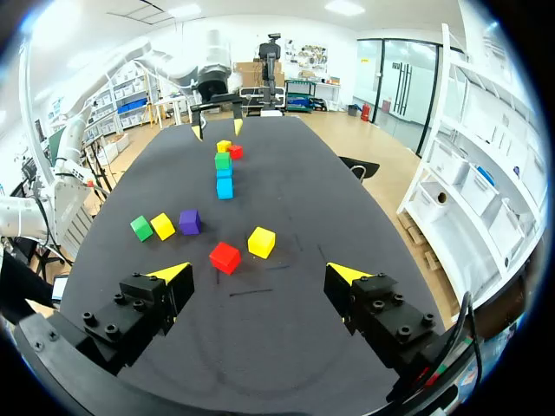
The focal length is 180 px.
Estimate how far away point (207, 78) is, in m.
0.337
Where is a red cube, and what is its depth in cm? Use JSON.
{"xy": [224, 256], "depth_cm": 23.6}
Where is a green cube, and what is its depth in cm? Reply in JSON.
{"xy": [141, 227], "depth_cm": 26.6}
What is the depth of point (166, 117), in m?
3.743
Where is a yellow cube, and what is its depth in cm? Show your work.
Pixel: (263, 238)
Opposite edges: (256, 255), (266, 230)
Apparent size = sqrt((266 - 256)**2 + (255 - 230)**2) = 27 px
Real size ~ 4.1 cm
Depth = focal length * real size / apparent size = 180 * 4.1 / 27 = 27.3 cm
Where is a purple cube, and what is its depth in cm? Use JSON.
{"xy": [189, 220], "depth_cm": 28.1}
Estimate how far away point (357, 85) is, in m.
3.812
